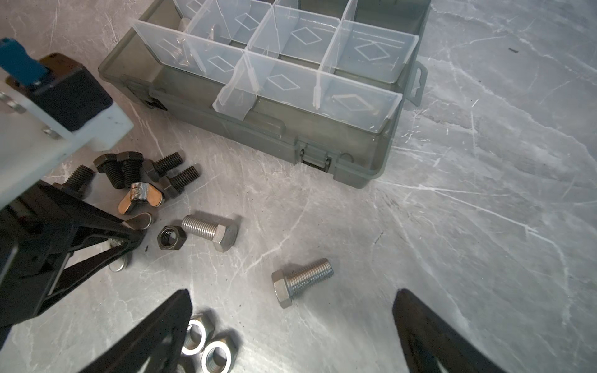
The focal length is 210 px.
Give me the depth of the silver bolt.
It's about 0.171 m away.
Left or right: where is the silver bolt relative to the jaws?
right
